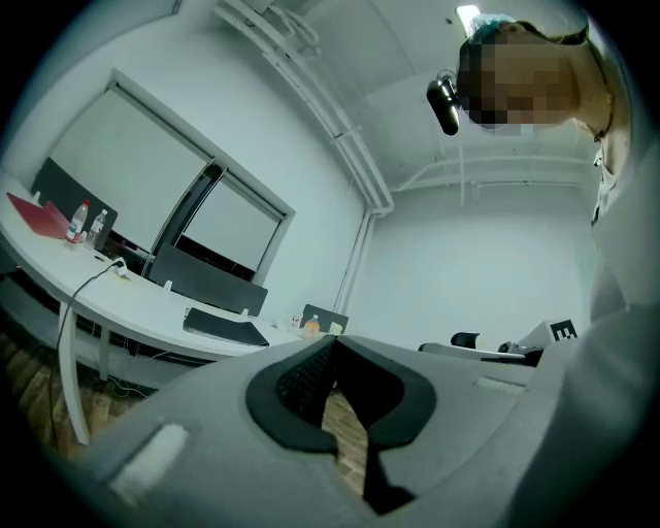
[INFO] measured depth of the spot at pixel (449,212) (m): 1.99
[INFO] Distance (the spot at pixel (449,212), the spot at pixel (207,249)) (m): 2.99
[INFO] distance from camera to the spot at pixel (390,178) (m): 2.61
[INFO] viewer distance to the spot at pixel (378,128) (m): 1.82
[INFO] distance camera to the spot at pixel (207,249) (m): 1.03
[INFO] the spot at pixel (430,258) depth (from camera) (m): 1.89
[INFO] line length the spot at pixel (419,243) to the spot at pixel (362,226) (m): 0.88
